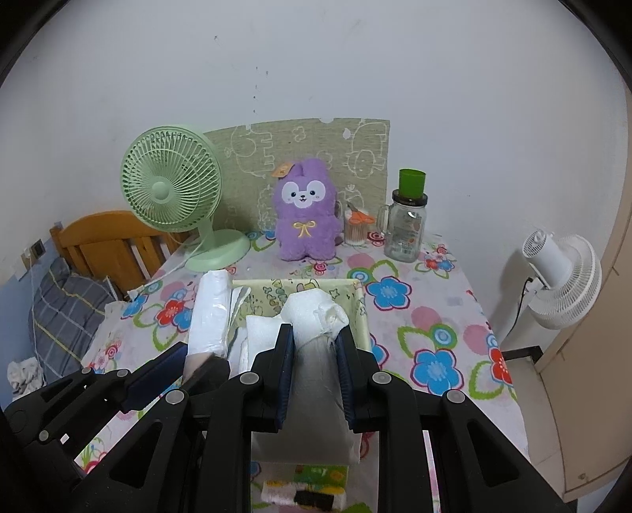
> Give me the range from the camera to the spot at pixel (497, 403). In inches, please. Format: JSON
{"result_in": 8.8}
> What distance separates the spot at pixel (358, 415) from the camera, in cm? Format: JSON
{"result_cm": 6.5}
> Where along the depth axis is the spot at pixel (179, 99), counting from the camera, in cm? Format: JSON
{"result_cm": 43.2}
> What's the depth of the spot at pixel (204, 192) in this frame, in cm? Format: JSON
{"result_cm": 38.5}
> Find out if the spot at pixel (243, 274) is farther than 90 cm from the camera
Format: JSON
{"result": false}
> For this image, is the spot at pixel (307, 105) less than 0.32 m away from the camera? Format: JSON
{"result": false}
